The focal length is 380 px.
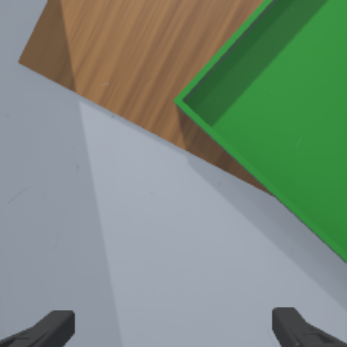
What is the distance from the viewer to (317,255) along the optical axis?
25.9 cm

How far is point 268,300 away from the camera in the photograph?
10.36 inches

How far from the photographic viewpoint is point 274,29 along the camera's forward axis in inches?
10.19

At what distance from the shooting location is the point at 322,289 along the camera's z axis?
25.9 cm

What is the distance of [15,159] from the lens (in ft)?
0.936

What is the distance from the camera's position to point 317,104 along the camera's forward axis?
0.255 metres

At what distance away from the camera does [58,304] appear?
0.923ft

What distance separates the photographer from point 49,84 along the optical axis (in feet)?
0.927
